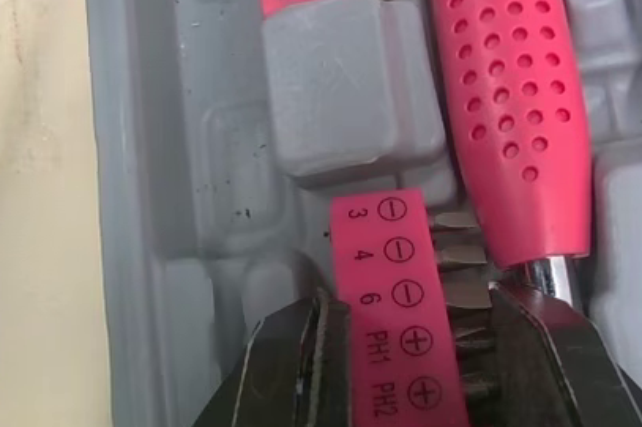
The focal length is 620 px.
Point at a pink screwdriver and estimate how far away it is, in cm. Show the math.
Pixel: (511, 74)
Edge pixels: (442, 72), (573, 51)
Size in the image = √((573 - 442)² + (72 - 51)²) = 133 px
Real size ≈ 2.1 cm
Depth = focal length × real size / size in the image = 620 × 2.1 / 133 = 9.8 cm
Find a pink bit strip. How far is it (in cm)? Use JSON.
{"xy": [401, 249], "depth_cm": 9.5}
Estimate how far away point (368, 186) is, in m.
0.105
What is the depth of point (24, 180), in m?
0.130
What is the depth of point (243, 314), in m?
0.105
